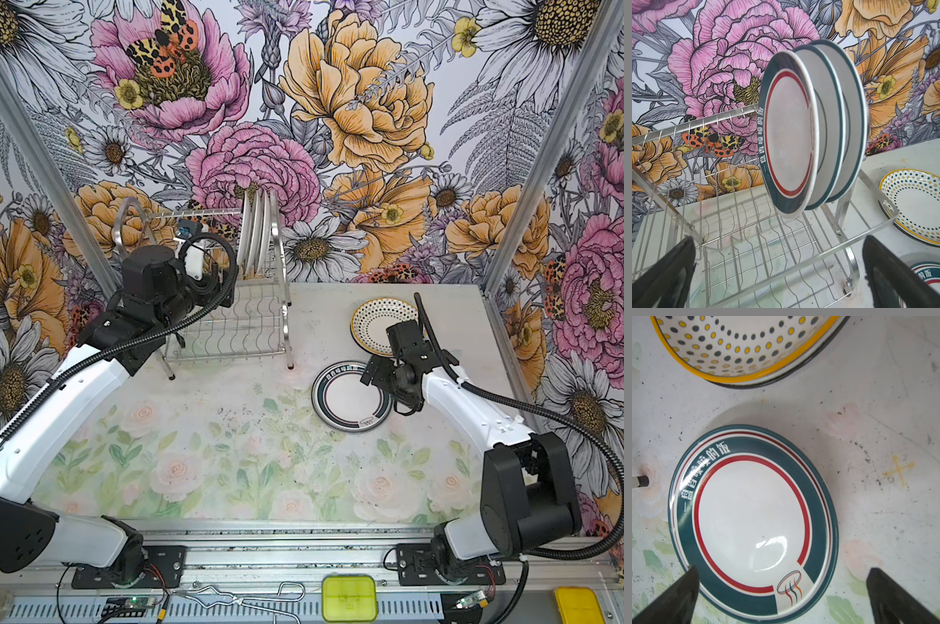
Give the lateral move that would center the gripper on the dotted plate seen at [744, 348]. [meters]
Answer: 0.033m to the left
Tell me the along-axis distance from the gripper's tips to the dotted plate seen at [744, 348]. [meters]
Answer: ~0.129m
